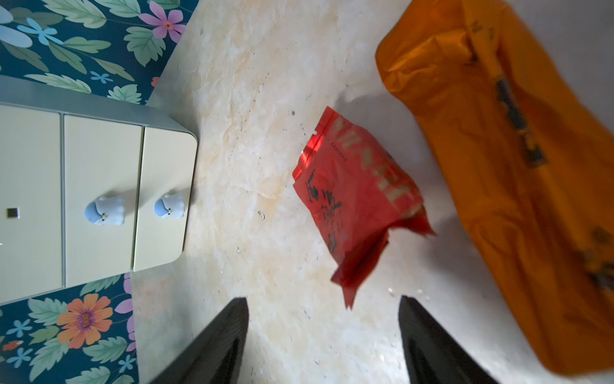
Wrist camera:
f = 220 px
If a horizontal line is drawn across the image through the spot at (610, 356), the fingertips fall above it.
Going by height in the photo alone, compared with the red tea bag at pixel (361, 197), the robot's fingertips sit lower.
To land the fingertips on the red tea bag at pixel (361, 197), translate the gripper 2.0 cm right, 4.6 cm up and 1.5 cm forward.
